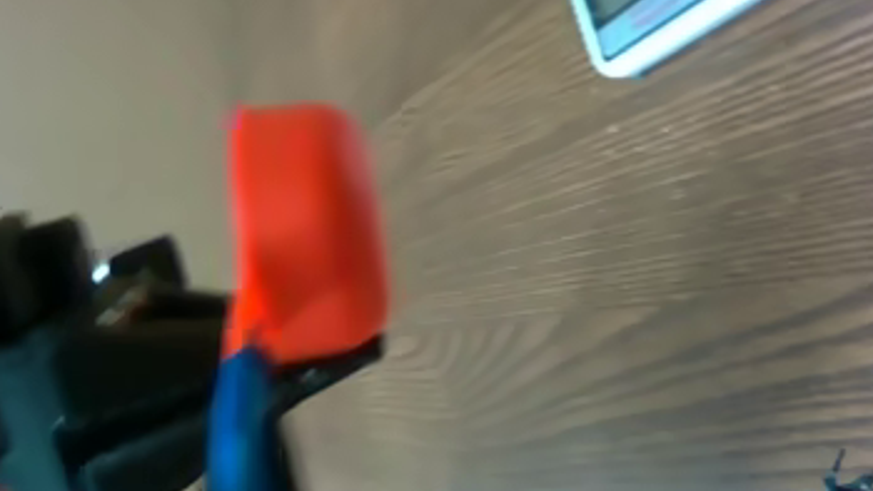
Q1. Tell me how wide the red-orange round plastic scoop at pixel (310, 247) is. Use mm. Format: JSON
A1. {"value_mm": 32}

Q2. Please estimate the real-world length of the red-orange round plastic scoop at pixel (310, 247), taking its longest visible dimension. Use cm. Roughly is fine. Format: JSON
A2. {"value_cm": 6}

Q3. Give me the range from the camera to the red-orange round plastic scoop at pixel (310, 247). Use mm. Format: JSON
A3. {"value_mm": 172}

